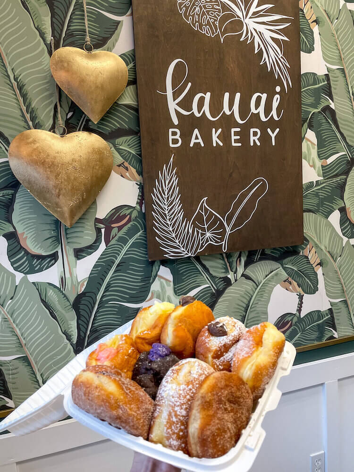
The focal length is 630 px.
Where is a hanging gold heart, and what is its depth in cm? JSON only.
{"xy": [61, 170], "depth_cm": 217.0}
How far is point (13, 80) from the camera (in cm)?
218.5
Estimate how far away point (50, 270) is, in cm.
229.2
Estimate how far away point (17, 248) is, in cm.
224.0
